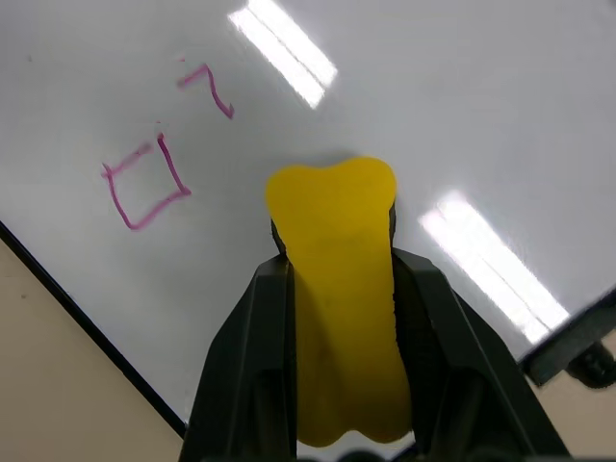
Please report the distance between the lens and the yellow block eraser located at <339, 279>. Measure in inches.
Its depth is about 3.3 in.
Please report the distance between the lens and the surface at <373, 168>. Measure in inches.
Its depth is about 3.6 in.
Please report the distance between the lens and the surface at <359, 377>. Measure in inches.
Its depth is about 3.1 in.
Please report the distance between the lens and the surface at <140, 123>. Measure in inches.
Its depth is about 4.9 in.
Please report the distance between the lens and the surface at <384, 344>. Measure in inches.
Its depth is about 3.2 in.
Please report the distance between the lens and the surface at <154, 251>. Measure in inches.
Its depth is about 5.0 in.
